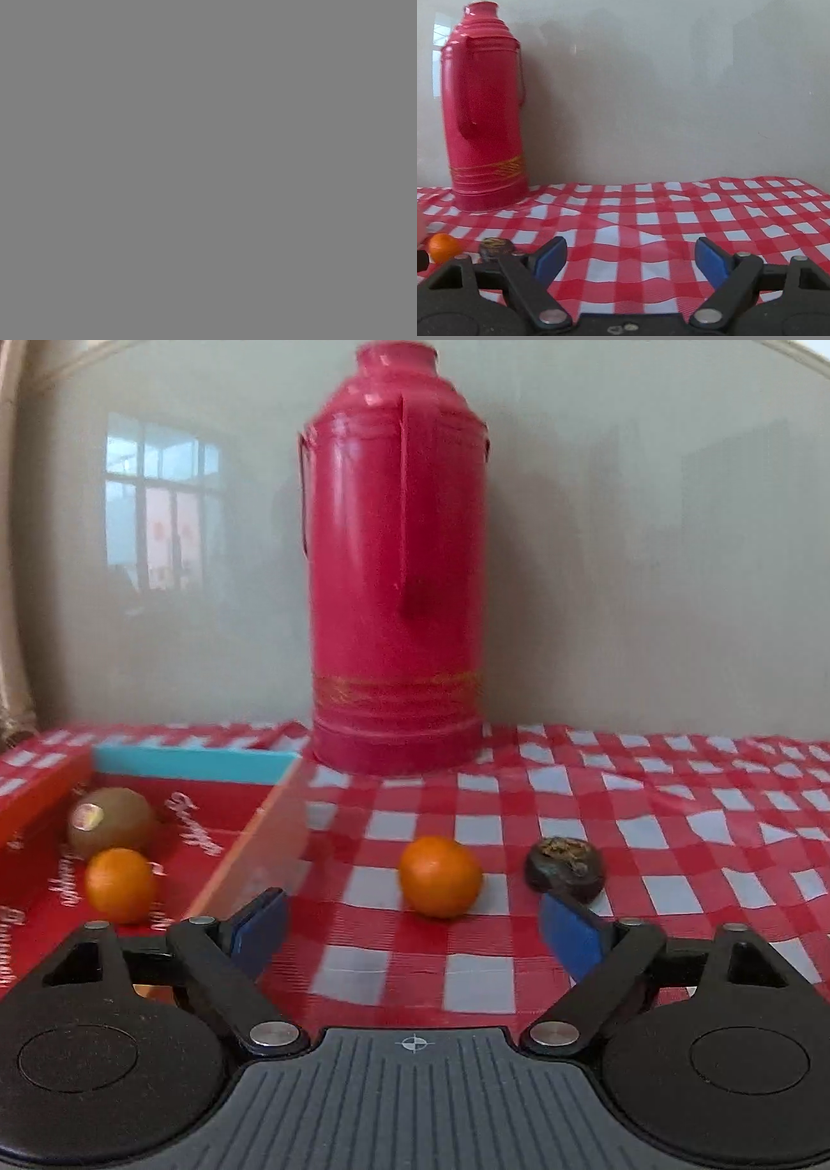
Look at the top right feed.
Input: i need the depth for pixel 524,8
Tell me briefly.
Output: Somewhere near 46cm.
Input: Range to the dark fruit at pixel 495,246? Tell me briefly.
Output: Somewhere near 26cm.
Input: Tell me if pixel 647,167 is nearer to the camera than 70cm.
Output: yes
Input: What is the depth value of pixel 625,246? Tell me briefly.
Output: The depth is 30cm.
